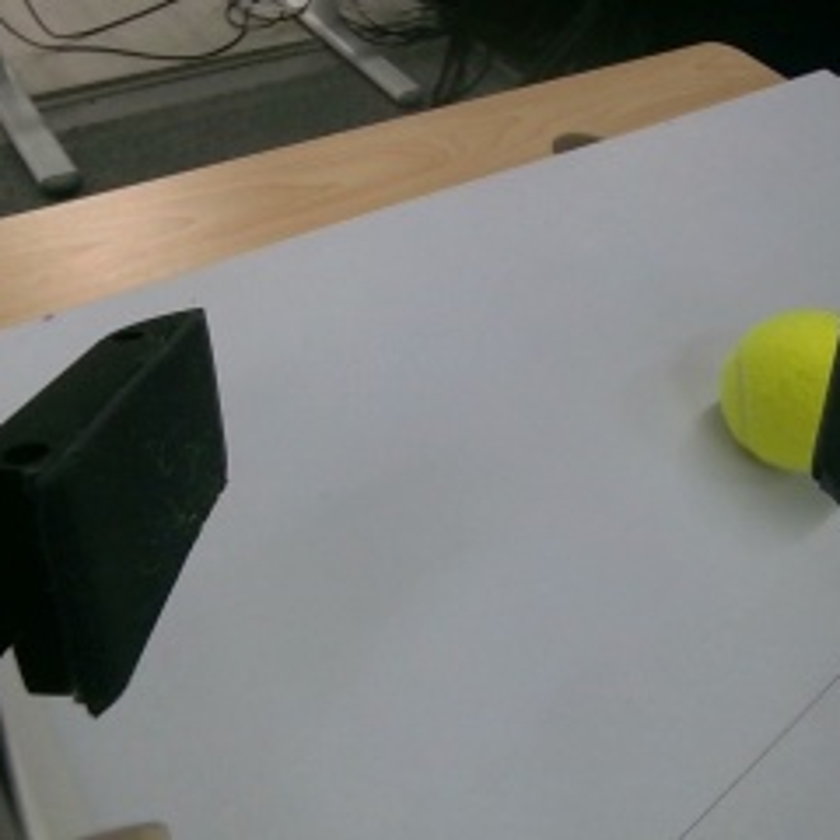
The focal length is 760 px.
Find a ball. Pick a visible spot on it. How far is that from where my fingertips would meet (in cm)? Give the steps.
Where the fingertips would meet: at (505, 387), depth ≈ 10.8 cm
Ball: at (778, 383), depth ≈ 29.3 cm
Forward = object depth - fingertip depth = 29.3 - 10.8 = 18.5 cm
Right of the fingertips ≈ 11.4 cm
Down from the fingertips ≈ -1.0 cm
Distance = sqrt(forward^2 + right^2 + down^2) = sqrt(18.5^2 + 11.4^2 + (-1.0)^2) = 21.8 cm
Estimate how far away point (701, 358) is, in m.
0.369
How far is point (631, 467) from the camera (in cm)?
31.8
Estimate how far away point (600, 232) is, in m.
0.422
